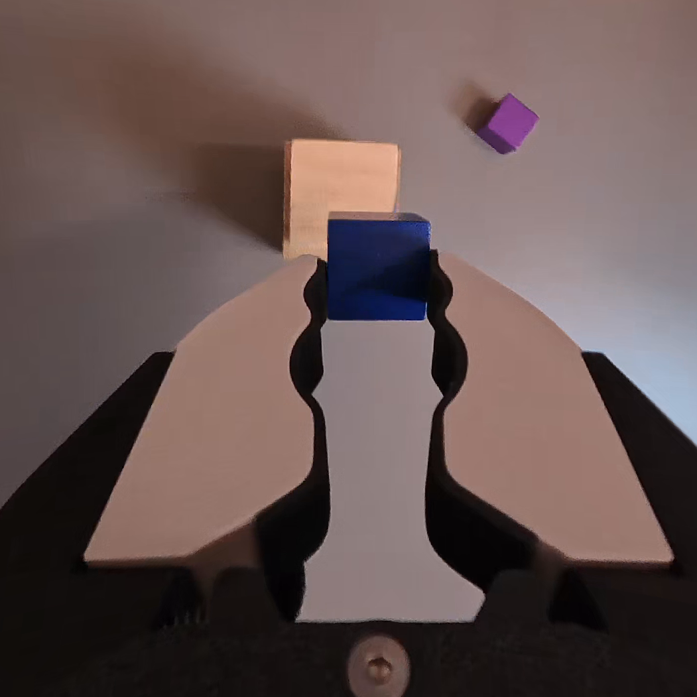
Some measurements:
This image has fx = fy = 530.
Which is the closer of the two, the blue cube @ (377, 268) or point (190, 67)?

the blue cube @ (377, 268)

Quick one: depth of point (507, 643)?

54mm

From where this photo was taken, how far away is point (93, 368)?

290mm

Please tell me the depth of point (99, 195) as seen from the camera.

271mm

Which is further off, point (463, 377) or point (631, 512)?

point (463, 377)

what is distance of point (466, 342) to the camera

96mm

